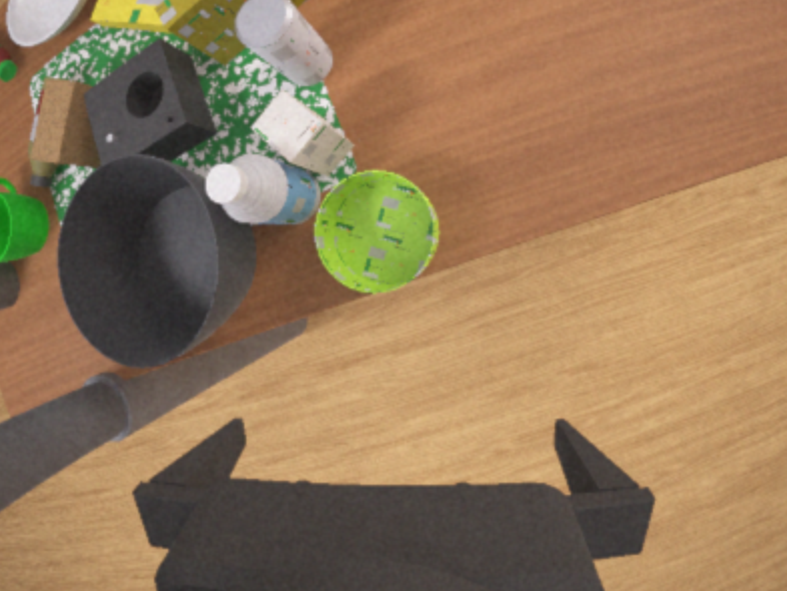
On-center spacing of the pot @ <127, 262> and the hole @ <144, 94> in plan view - 17.5 centimeters
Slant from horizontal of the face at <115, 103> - 1 deg
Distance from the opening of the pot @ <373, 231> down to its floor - 6.0 centimeters
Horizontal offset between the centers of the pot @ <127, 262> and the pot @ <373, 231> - 22.0 centimeters
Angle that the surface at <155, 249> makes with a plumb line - 90 deg
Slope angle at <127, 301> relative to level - 78 deg
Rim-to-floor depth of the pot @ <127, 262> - 11.9 centimeters
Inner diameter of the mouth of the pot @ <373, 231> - 10.7 centimeters
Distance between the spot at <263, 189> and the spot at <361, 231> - 13.9 centimeters
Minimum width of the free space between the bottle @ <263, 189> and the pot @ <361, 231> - 2.2 centimeters
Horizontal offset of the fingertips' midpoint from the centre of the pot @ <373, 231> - 9.3 centimeters
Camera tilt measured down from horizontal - 79 deg
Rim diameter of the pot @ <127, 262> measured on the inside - 19.3 centimeters
